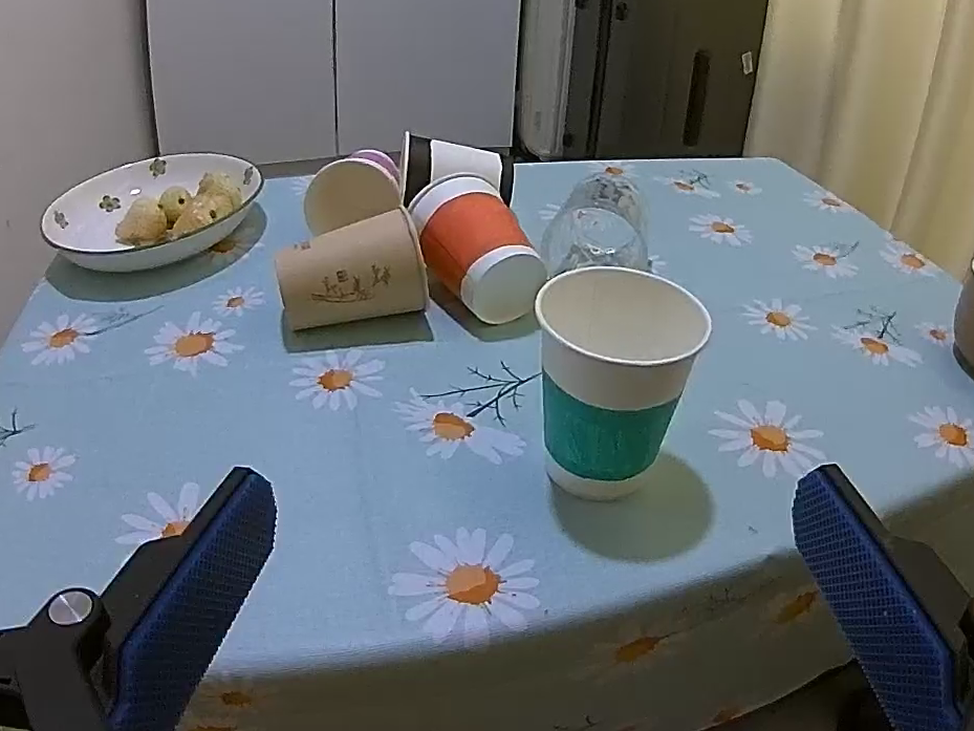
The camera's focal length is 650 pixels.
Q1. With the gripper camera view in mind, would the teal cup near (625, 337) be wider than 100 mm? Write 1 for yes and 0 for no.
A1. 0

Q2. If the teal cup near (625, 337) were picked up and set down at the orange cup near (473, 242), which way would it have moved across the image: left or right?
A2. Left

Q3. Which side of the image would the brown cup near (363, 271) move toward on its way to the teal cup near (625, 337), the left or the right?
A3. Right

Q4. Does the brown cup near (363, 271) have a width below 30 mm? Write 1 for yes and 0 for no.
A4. 0

